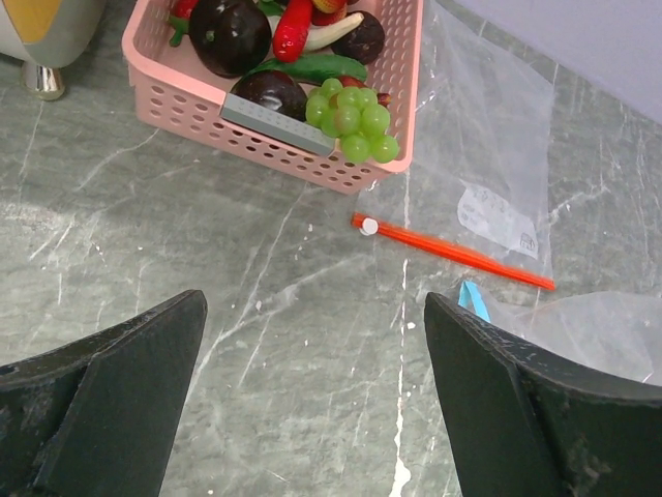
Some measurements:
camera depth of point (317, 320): 33 cm.
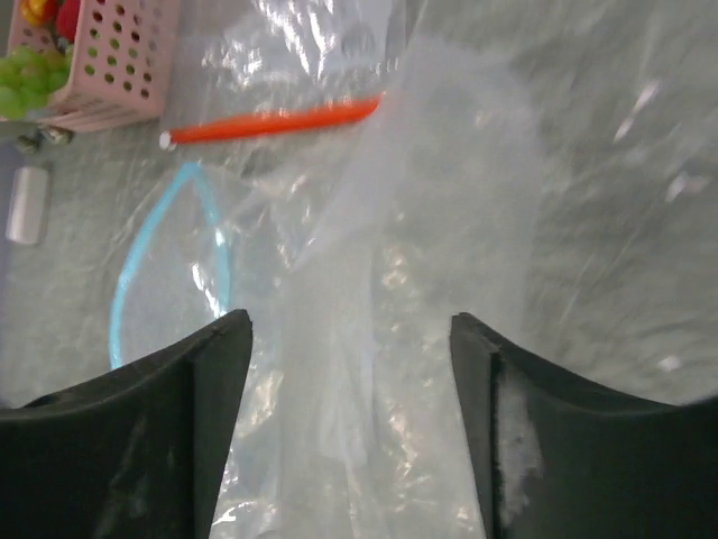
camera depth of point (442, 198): 23 cm.
